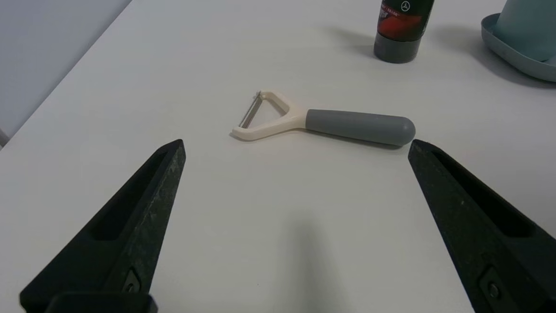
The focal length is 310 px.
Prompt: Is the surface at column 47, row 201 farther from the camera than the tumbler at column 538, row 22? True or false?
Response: False.

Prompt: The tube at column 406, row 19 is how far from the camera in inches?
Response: I'd say 11.7 inches.

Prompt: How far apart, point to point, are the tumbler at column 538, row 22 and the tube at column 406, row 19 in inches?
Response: Close to 4.8 inches.

